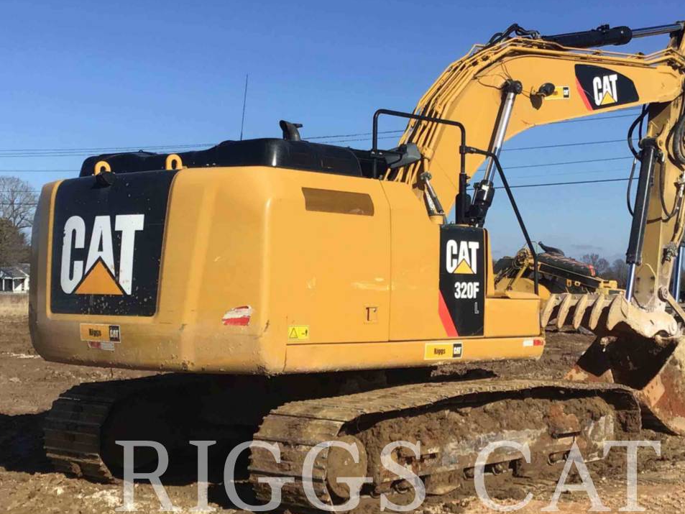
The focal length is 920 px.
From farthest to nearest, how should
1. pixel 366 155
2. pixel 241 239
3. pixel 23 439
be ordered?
pixel 23 439 → pixel 366 155 → pixel 241 239

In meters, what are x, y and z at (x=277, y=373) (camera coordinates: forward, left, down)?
(5.78, 0.41, 0.73)

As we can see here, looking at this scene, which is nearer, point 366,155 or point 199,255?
point 199,255

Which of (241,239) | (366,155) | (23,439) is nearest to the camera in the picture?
(241,239)

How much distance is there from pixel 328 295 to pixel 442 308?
3.61 feet

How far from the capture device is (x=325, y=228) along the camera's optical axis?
608cm

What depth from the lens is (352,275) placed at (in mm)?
6183

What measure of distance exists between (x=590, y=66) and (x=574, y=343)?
39.4 feet

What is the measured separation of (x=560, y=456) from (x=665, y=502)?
4.24 feet

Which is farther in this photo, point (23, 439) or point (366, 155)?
point (23, 439)

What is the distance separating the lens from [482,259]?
7118 mm

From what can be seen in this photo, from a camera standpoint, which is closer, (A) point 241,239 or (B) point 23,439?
(A) point 241,239

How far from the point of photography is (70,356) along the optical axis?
653 centimetres

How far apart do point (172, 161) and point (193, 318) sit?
1.31m

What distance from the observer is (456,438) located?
6796 millimetres

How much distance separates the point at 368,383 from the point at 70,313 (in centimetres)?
224

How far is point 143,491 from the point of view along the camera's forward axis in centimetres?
711

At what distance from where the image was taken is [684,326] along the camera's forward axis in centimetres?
993

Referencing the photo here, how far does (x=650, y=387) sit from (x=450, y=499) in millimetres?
3372

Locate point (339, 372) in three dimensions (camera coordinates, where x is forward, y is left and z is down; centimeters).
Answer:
(690, 2, 87)

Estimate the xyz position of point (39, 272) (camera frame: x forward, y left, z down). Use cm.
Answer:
(683, 224, 11)

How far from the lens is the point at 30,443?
9.05 m

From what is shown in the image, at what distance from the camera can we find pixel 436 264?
6730mm
